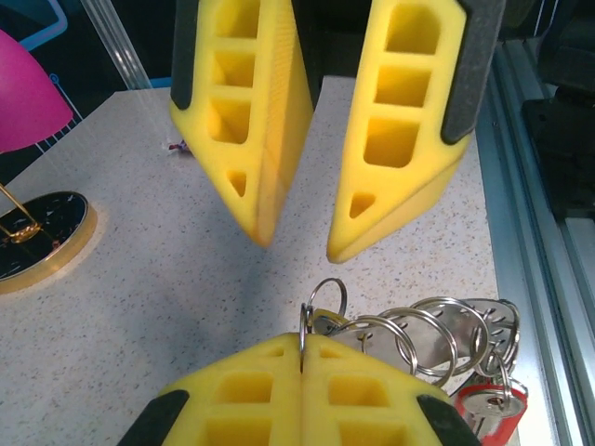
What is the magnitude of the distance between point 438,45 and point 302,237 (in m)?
0.306

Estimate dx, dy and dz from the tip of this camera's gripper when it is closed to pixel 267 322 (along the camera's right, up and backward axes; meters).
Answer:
(-0.027, -0.052, -0.218)

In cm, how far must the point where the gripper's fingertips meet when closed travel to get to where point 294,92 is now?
7.1

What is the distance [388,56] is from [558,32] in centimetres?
32.8

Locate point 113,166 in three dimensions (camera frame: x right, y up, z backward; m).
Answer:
(-0.284, 0.086, -0.556)

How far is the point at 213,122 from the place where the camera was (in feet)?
0.287

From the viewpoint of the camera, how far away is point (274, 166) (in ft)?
0.307

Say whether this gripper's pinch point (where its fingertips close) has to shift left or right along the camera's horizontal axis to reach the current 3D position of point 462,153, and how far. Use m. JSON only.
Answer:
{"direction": "right", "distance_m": 0.033}

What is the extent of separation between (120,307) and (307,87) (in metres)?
0.324

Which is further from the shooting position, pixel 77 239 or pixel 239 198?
pixel 77 239

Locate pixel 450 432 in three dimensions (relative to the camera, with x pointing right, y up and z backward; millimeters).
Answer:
(23, -32, -54)

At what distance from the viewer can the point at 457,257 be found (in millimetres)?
318

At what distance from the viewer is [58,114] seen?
13.34 inches

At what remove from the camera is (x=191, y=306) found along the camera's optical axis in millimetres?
339

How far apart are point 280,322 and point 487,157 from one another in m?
0.297

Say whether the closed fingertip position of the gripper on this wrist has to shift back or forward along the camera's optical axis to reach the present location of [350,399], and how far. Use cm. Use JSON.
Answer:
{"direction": "back", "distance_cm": 2.0}

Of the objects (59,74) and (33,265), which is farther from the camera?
(59,74)

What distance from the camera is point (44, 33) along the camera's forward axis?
2.083 feet

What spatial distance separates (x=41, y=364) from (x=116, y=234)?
0.160 meters

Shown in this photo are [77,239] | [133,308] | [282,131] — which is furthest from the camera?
[77,239]

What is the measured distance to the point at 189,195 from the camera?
0.464 metres

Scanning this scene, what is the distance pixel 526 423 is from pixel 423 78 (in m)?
0.246

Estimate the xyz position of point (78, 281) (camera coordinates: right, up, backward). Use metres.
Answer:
(-0.239, -0.064, -0.392)

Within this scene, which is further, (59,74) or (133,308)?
(59,74)

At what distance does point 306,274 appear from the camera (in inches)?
13.35

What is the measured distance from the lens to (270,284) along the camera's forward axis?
0.340 metres

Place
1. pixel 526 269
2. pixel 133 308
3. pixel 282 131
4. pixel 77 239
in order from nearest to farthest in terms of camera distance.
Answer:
pixel 282 131 < pixel 526 269 < pixel 133 308 < pixel 77 239
